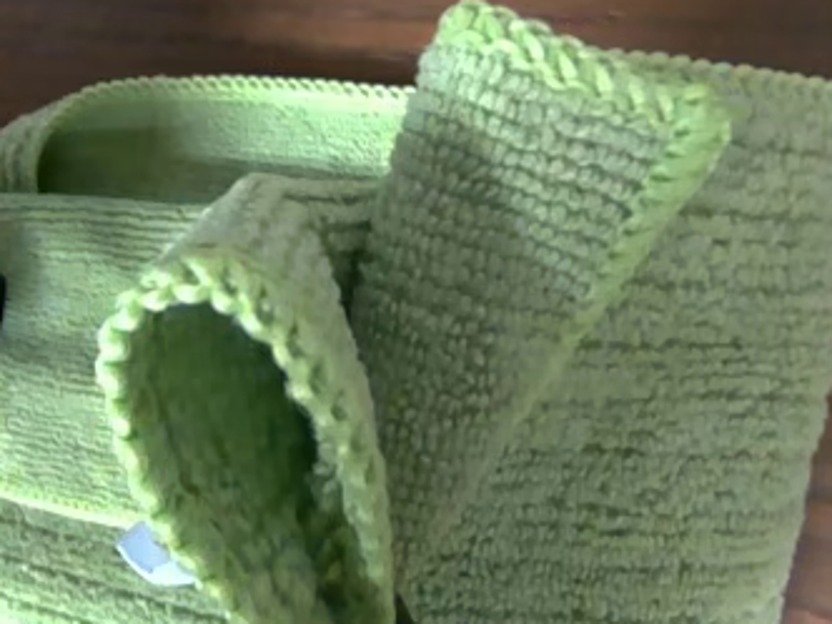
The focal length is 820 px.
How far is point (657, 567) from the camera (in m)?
0.121
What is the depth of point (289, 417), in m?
0.082
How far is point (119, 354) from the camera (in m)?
0.071
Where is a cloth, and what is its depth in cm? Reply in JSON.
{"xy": [447, 384], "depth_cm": 10.0}
